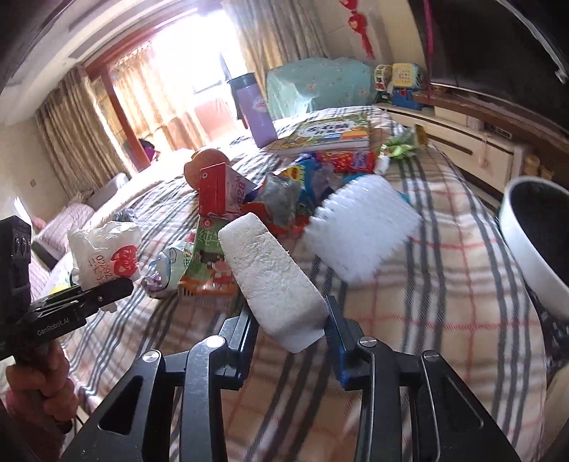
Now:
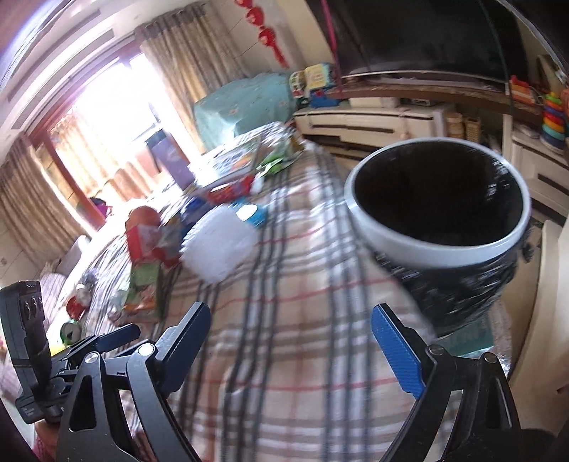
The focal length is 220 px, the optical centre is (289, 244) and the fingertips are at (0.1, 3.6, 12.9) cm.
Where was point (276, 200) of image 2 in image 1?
[416, 192]
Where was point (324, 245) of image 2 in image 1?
[490, 267]
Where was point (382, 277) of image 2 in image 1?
[537, 319]
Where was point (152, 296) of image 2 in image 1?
[229, 275]
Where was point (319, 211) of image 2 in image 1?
[472, 224]
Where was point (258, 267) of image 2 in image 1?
[415, 274]
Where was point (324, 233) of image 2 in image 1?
[488, 253]
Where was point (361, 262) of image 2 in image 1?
[527, 299]
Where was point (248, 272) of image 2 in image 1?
[404, 278]
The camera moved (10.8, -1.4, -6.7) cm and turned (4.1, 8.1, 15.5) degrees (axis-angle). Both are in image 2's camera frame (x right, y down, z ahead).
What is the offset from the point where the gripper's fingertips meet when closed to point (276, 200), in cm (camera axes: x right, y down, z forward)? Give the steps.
In image 1: (416, 192)
Lens distortion: too large to triangulate
Estimated depth ≈ 29.4 cm
Right of the camera = (x − centre x) × depth ÷ focal length = (276 − 289) × 29.4 ÷ 220 = -1.7 cm
Down from the camera = (y − centre y) × depth ÷ focal length = (200 − 244) × 29.4 ÷ 220 = -5.9 cm
From the fingertips = (right, down, depth) − fingertips = (-1.7, -5.9, 29.4) − (0.1, 3.6, 12.9) = (-1.8, -9.5, 16.5) cm
Between the fingers? no
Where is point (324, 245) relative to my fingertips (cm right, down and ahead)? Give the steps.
In image 1: (490, 267)
Lens distortion: too large to triangulate
Estimated depth ≈ 20.5 cm
Right of the camera = (x − centre x) × depth ÷ focal length = (324 − 289) × 20.5 ÷ 220 = 3.3 cm
Down from the camera = (y − centre y) × depth ÷ focal length = (245 − 244) × 20.5 ÷ 220 = 0.1 cm
From the fingertips = (right, down, depth) − fingertips = (3.3, 0.1, 20.5) − (0.1, 3.6, 12.9) = (3.2, -3.5, 7.6) cm
Between the fingers? no
